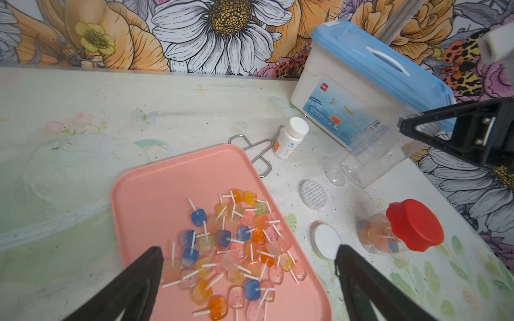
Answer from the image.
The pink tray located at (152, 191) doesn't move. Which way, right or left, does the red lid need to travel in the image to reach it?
Left.
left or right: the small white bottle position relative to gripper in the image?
Right.
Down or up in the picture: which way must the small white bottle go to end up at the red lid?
Down.
